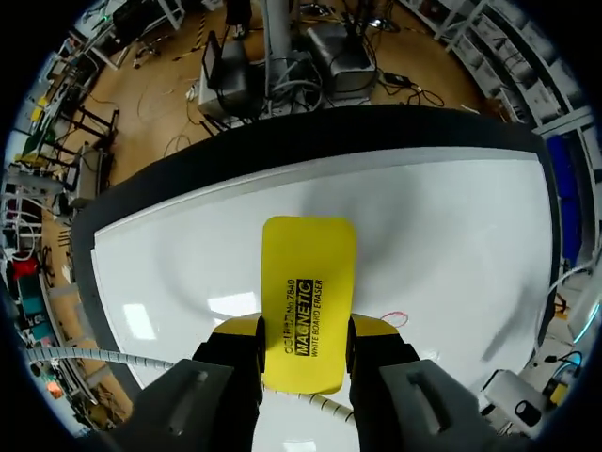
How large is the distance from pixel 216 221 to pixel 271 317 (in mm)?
113

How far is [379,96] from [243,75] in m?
0.779

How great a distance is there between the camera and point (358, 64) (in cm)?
61.6

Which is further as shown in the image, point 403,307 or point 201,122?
point 201,122

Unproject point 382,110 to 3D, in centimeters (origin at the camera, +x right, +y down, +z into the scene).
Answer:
(8.3, -13.0, 17.5)

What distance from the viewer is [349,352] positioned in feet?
0.258

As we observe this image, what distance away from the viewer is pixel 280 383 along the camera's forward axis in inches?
3.39

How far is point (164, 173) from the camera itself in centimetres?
17.2

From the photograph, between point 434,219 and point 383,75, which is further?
point 383,75

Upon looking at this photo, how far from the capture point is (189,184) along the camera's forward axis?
0.170m

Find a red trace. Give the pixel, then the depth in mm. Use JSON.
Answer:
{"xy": [395, 318], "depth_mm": 167}

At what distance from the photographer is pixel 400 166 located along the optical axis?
16.9 centimetres

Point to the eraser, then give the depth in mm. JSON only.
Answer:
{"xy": [304, 301], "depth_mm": 88}

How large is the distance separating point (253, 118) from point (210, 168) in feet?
2.699

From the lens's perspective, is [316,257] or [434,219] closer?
[316,257]

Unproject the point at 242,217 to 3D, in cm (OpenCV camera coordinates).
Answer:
(-5.6, -1.1, 16.7)

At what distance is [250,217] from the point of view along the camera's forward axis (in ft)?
0.550

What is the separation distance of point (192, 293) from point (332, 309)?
0.489 ft

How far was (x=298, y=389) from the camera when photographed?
0.278 ft
